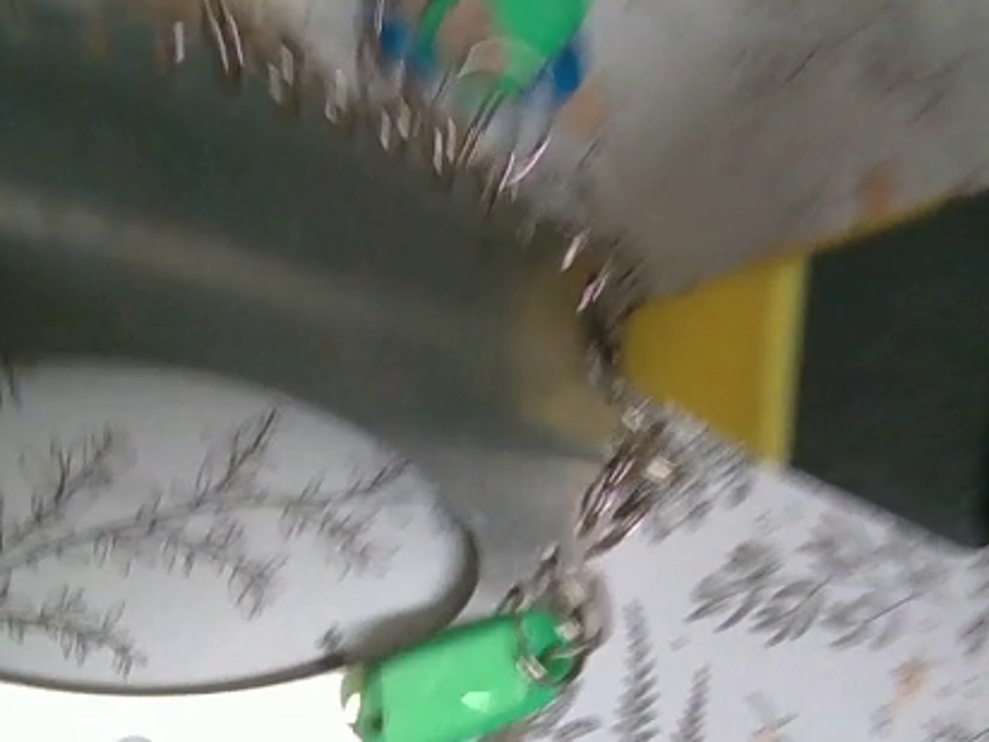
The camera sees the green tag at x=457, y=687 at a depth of 17.5 cm.
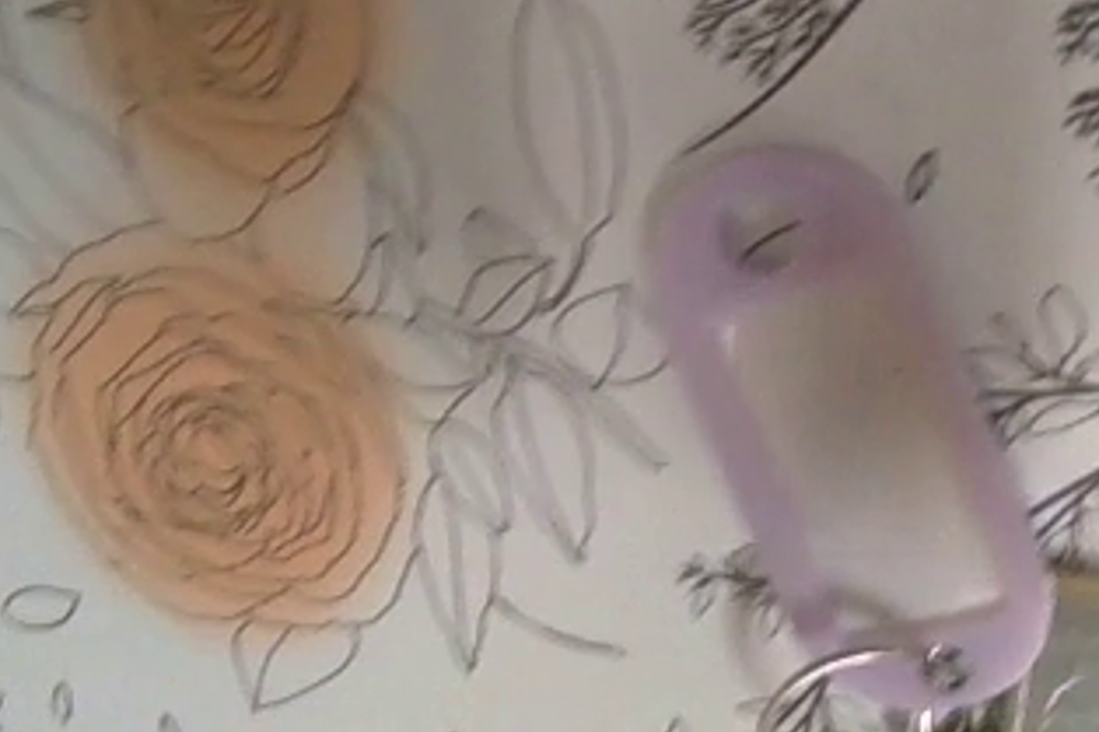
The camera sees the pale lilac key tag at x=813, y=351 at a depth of 11.0 cm.
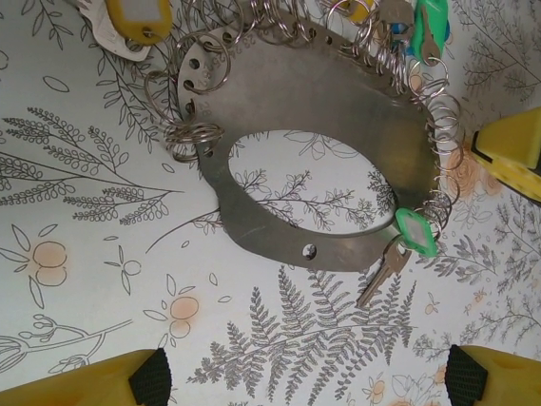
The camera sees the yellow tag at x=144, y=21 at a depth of 13.8 cm.
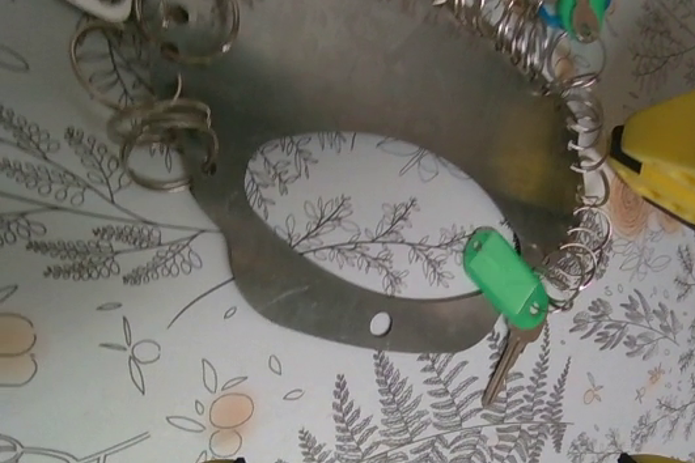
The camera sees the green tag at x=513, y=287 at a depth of 20.6 cm.
